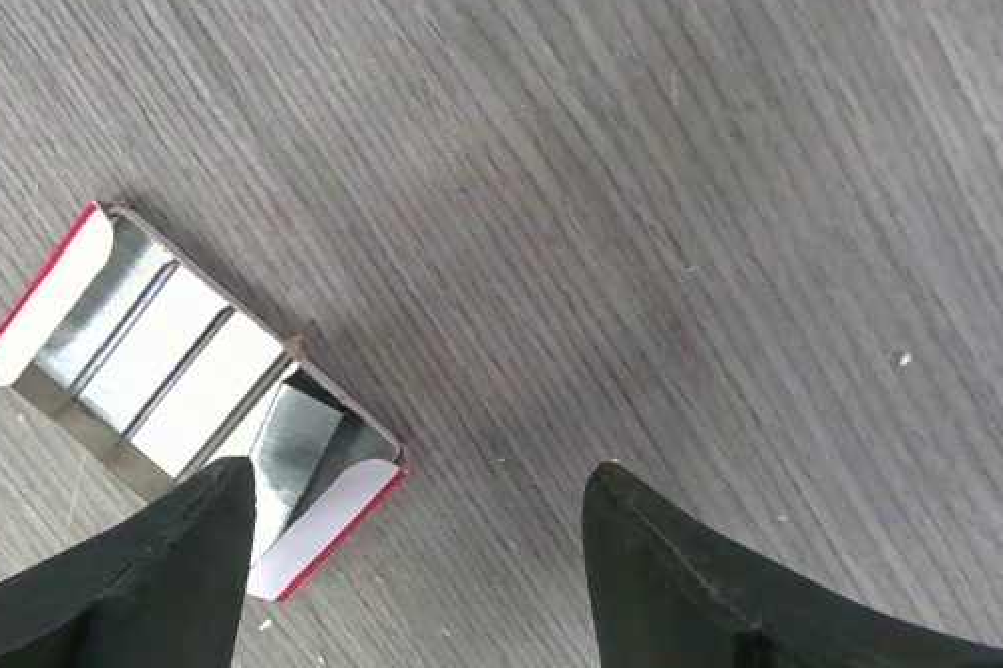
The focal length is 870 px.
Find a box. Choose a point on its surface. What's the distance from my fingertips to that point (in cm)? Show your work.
Where the fingertips would meet: at (411, 478), depth ≈ 14.9 cm
Box: at (129, 347), depth ≈ 16.3 cm
Forward = object depth - fingertip depth = 16.3 - 14.9 = 1.4 cm
Right of the fingertips ≈ -5.3 cm
Down from the fingertips ≈ -2.3 cm
Straight-line distance = √(forward² + right² + down²) = √(1.4² + (-5.3)² + (-2.3)²) = 5.9 cm
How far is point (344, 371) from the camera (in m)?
0.16
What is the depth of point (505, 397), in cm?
16.0
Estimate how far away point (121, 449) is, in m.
0.17
